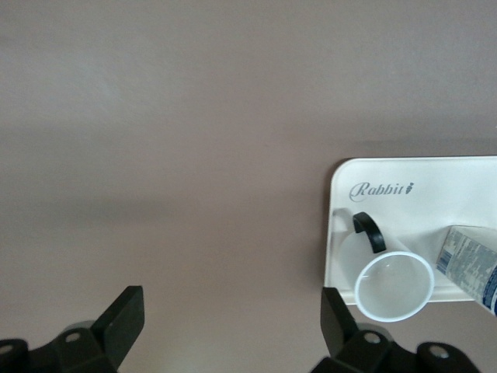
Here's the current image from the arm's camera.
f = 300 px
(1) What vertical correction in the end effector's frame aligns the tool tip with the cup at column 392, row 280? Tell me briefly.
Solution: Move the gripper 0.085 meters down.
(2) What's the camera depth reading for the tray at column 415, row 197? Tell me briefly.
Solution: It's about 0.411 meters away.
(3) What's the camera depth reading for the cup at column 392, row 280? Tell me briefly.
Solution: It's about 0.417 meters away.
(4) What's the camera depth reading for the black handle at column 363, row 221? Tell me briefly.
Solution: It's about 0.359 meters away.
